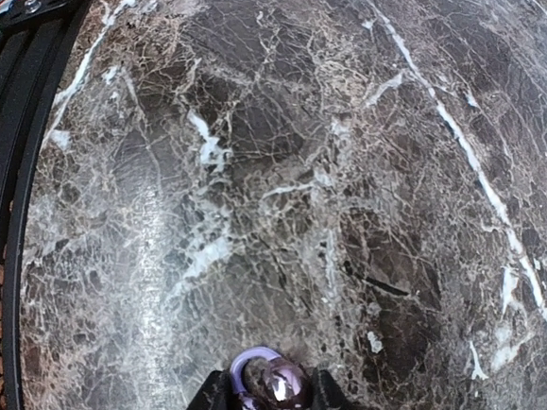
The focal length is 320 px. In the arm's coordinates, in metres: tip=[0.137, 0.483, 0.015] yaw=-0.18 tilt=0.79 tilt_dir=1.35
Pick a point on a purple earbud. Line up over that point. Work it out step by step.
Purple earbud: at (286, 383)
Spot straight below the gripper: (268, 384)
Offset right in the image: about 0.006 m
Offset up in the image: about 0.001 m
Image right, in the arm's axes = (cos(yaw), sin(yaw)) = (cos(-0.18), sin(-0.18)) = (0.984, -0.179)
Image up, in the arm's axes = (-sin(yaw), cos(yaw)) = (0.179, 0.984)
Move = offset right * image right + offset up * image up = 0.006 * (0.984, -0.179) + 0.001 * (0.179, 0.984) = (0.006, 0.000) m
New position = tip + move = (0.137, 0.483) + (0.006, 0.000) = (0.143, 0.483) m
Distance to move = sqrt(0.006^2 + 0.000^2) = 0.006 m
Lined up to begin with (within 0.02 m)? 0.006 < 0.02, so yes
